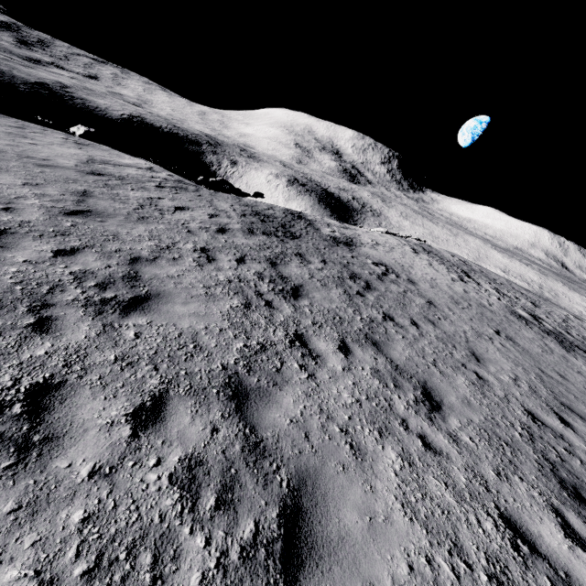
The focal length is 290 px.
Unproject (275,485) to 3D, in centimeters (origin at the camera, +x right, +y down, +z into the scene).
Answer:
(-19, 205, 312)

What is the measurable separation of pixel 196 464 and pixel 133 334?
2224 millimetres

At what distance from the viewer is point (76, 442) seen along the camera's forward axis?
8.94ft

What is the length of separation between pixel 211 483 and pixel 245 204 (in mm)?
14636

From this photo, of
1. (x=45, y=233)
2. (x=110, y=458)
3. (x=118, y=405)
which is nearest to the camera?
(x=110, y=458)

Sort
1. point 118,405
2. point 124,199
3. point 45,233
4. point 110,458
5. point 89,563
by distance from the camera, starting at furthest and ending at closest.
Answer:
point 124,199, point 45,233, point 118,405, point 110,458, point 89,563

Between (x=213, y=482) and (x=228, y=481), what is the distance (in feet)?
0.49

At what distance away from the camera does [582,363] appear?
12703 millimetres

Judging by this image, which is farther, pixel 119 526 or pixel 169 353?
pixel 169 353

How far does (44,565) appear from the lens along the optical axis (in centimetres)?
198

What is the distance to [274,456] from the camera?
3.44 m

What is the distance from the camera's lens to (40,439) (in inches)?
104

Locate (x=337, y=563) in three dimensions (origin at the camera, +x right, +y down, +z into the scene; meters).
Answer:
(0.41, 2.47, 2.68)

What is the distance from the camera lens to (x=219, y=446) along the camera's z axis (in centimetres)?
327

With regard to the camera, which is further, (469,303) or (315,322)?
(469,303)

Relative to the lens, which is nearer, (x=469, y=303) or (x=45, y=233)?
(x=45, y=233)

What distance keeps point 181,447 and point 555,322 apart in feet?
78.3

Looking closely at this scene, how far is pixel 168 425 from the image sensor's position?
10.7 ft

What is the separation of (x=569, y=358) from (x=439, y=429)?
473 inches

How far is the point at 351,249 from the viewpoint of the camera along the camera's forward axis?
614 inches

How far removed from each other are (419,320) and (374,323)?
2489mm

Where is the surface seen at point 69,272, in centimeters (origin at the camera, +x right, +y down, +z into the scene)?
(-388, -36, 507)

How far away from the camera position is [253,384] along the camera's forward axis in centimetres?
439
